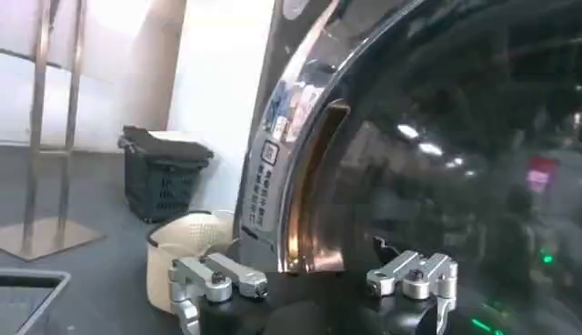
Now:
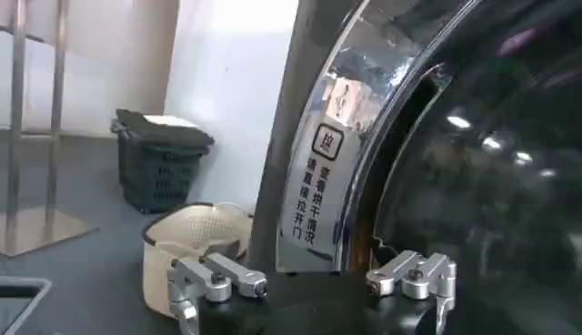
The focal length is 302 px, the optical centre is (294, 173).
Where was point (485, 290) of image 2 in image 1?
hidden
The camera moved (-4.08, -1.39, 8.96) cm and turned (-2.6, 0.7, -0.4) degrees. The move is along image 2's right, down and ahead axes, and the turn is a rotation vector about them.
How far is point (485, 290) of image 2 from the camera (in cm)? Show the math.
Match in image 1: hidden, so can't triangulate
Estimated depth ≈ 21.8 cm
